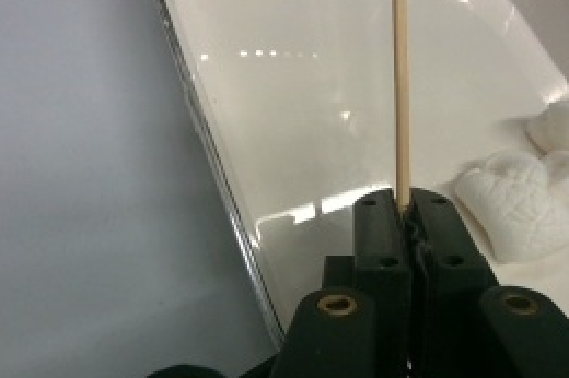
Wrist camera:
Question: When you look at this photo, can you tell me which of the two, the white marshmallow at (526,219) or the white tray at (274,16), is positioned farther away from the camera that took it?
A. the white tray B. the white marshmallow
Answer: A.

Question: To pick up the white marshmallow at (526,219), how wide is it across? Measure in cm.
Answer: 1.8 cm.

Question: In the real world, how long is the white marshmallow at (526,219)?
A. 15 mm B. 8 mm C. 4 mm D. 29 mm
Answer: D.

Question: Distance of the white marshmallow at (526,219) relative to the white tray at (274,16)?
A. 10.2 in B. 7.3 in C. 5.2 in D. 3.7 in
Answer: D.

